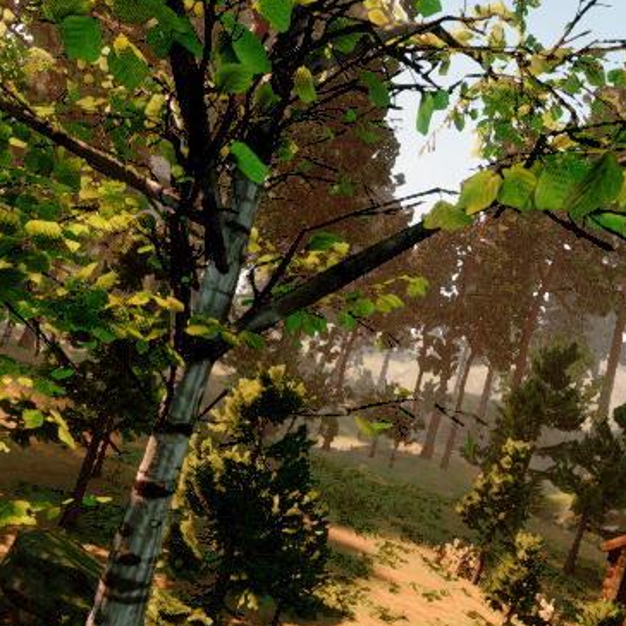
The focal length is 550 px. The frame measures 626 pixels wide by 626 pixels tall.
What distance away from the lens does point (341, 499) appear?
2854 cm

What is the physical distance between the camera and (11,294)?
3.17 m

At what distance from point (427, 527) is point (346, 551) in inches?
342

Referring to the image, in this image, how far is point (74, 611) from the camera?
11.0 m

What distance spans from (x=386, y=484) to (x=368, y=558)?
13583 mm

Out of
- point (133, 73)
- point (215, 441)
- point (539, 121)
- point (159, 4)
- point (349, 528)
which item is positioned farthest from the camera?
point (215, 441)

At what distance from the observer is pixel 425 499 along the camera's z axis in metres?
31.4

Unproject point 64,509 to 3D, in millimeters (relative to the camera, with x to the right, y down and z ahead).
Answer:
(-7512, 6126, 17109)

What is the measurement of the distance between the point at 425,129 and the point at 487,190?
2.17ft

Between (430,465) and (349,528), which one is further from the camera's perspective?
(430,465)

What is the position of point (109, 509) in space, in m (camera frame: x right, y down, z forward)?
(-6.54, 6.49, 17.98)

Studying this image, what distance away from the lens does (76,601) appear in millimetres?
11188

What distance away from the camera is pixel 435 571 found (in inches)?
811

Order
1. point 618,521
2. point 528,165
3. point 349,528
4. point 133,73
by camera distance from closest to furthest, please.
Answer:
point 528,165 < point 133,73 < point 349,528 < point 618,521

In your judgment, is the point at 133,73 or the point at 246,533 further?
the point at 246,533

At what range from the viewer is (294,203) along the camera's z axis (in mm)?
41918

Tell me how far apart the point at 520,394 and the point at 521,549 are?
16638 mm

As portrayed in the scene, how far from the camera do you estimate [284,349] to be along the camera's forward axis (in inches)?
1491

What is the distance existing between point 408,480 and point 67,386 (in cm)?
2950

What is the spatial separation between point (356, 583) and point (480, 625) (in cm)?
431

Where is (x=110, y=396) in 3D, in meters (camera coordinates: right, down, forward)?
(-5.55, 2.46, 16.01)

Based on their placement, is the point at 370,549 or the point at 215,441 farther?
the point at 215,441

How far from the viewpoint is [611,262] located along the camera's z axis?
70.3 meters
